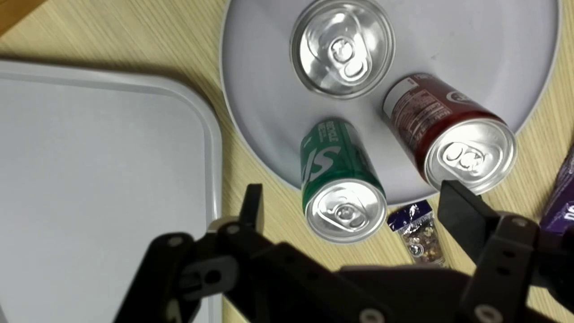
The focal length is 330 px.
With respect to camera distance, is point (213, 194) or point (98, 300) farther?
point (98, 300)

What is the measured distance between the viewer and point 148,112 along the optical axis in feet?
0.978

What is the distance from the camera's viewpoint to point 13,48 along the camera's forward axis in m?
0.279

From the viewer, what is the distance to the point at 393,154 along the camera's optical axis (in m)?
0.310

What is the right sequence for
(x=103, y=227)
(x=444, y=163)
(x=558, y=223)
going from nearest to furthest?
1. (x=444, y=163)
2. (x=558, y=223)
3. (x=103, y=227)

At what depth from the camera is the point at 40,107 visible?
0.981 feet

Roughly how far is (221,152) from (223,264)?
0.205 metres

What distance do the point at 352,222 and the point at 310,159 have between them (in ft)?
0.189

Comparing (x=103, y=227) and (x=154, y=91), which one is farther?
(x=103, y=227)

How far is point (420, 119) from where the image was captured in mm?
211

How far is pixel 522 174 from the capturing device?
32.1 cm

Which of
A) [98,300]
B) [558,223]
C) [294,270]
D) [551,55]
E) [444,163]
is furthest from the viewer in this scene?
[98,300]

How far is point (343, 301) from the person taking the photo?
2.87 inches

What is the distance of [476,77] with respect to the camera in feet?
0.907

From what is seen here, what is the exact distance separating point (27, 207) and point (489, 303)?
426 mm

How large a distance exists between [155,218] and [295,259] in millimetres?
301

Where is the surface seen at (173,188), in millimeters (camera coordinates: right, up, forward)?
(-118, -31, 333)

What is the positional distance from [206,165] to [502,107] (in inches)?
10.74

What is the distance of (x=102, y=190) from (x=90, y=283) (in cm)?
14.1

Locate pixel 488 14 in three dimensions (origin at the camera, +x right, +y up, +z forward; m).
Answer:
(0.154, 0.112, 0.255)

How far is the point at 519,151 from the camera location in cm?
30.9

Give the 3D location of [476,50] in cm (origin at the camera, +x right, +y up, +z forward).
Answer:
(15.2, 8.7, 26.7)
